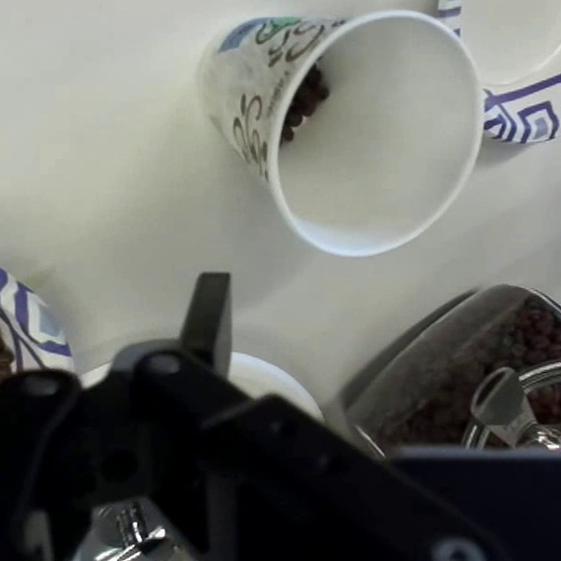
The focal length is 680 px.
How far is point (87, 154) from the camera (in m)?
0.311
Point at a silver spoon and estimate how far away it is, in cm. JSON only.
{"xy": [505, 405], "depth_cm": 32.9}
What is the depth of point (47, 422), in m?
0.098
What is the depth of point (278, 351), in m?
0.404
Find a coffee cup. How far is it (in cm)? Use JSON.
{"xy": [380, 143], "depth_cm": 29.5}
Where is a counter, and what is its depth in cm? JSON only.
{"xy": [9, 96], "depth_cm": 28.7}
